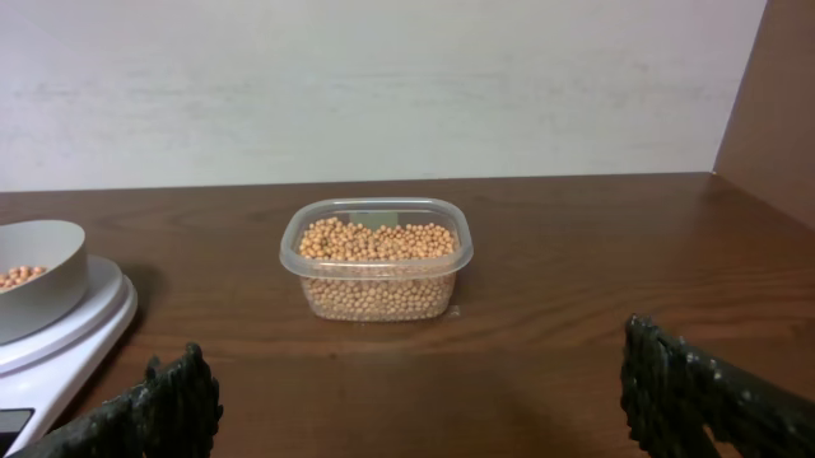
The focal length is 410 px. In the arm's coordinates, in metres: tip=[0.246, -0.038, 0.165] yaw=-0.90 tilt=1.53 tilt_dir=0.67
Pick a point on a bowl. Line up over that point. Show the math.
Bowl: pixel (43, 243)
Going straight down, the gripper lands: below the image
Error right in the image ≈ -0.319 m
Error up in the image ≈ 0.245 m
Image right, in the arm's axes = (cos(yaw), sin(yaw)) = (cos(-0.90), sin(-0.90)) = (0.622, -0.783)
Image up, in the arm's axes = (-sin(yaw), cos(yaw)) = (0.783, 0.622)
Move = error right × image right + error up × image up = -0.319 × (0.622, -0.783) + 0.245 × (0.783, 0.622) = (-0.007, 0.402) m
New position = tip + move = (0.246, -0.038) + (-0.007, 0.402) = (0.239, 0.364) m
Length of the move = √((-0.007)² + 0.402²) = 0.402 m
Lined up already (within 0.02 m)? 0.402 ≥ 0.02, so no
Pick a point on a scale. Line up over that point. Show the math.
Scale: pixel (49, 360)
Going straight down, the gripper lands: below the image
Error right in the image ≈ -0.258 m
Error up in the image ≈ 0.153 m
Image right, in the arm's axes = (cos(yaw), sin(yaw)) = (cos(-0.90), sin(-0.90)) = (0.622, -0.783)
Image up, in the arm's axes = (-sin(yaw), cos(yaw)) = (0.783, 0.622)
Move = error right × image right + error up × image up = -0.258 × (0.622, -0.783) + 0.153 × (0.783, 0.622) = (-0.041, 0.297) m
New position = tip + move = (0.246, -0.038) + (-0.041, 0.297) = (0.205, 0.259) m
Length of the move = √((-0.041)² + 0.297²) = 0.300 m
Lined up already (within 0.02 m)? 0.300 ≥ 0.02, so no
